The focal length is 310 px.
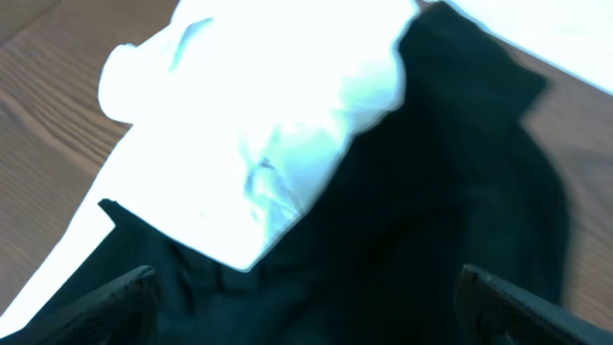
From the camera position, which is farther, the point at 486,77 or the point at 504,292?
the point at 486,77

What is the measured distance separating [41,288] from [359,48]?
0.32 m

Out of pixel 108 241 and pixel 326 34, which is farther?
pixel 326 34

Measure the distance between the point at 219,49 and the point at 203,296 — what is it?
0.22m

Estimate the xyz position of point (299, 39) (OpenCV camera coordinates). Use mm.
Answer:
(-9, -128, 298)

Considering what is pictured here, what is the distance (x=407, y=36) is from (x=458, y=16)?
7.5 centimetres

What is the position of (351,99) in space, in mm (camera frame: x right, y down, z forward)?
(38, -65, 272)

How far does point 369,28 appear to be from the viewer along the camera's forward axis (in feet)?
0.99

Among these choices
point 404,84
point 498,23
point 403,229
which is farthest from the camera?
point 498,23

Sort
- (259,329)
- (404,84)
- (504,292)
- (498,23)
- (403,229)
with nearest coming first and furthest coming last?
(504,292) → (259,329) → (403,229) → (404,84) → (498,23)

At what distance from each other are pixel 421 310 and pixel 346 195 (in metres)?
0.10

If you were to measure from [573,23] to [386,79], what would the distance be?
187 millimetres

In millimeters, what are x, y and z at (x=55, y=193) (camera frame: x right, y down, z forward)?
(-207, 16, 251)

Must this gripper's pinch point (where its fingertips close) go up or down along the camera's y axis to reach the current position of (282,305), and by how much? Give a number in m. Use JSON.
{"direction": "down", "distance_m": 0.060}

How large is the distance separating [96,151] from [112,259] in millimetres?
98

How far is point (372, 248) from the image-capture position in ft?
0.77

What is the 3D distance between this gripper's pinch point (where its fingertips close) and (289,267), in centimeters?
14.2

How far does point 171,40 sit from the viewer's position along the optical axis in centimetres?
28.0

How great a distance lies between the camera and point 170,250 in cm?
21.9

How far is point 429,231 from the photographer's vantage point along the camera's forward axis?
0.24 meters

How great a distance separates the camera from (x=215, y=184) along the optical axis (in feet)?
0.73

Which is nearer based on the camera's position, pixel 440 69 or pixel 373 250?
pixel 373 250

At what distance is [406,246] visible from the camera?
233 millimetres

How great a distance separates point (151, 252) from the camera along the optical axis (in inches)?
8.65

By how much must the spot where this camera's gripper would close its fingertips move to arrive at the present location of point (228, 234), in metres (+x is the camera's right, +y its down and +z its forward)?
(-0.056, 0.009, 0.125)

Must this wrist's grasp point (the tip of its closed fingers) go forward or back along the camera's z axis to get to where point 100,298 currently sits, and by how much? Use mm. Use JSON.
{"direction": "back", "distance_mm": 25}

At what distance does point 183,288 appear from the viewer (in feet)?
0.71
